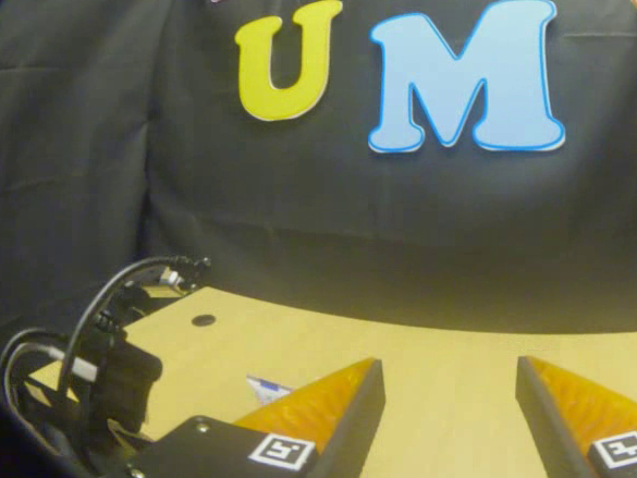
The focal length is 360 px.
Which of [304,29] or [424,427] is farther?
[304,29]

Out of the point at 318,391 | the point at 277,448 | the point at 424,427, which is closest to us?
the point at 277,448

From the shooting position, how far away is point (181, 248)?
99.6 cm

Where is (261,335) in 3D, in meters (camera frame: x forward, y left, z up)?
(0.608, 0.113, -0.193)

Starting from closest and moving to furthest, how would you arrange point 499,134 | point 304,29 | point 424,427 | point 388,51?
point 424,427, point 499,134, point 388,51, point 304,29

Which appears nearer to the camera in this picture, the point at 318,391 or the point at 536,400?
the point at 536,400

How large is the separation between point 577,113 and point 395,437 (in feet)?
1.838

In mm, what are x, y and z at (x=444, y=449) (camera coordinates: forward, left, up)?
(301, -107, -264)

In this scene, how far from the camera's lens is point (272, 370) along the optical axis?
1.645ft

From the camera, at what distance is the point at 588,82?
13.74 inches

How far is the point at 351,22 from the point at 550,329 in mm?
775

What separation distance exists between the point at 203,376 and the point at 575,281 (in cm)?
62.0

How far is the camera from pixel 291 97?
0.700m

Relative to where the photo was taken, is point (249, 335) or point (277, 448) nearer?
point (277, 448)

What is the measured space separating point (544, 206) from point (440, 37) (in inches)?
14.92

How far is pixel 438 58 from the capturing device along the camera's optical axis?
1.627 ft

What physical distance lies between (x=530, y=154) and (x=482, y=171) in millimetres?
85

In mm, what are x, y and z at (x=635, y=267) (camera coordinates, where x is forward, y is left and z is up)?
(377, -480, -65)

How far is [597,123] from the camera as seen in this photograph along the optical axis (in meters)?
0.359

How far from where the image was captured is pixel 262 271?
85.2 cm

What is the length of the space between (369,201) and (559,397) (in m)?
0.569

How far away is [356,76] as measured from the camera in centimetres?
60.1

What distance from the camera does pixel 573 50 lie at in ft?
1.143
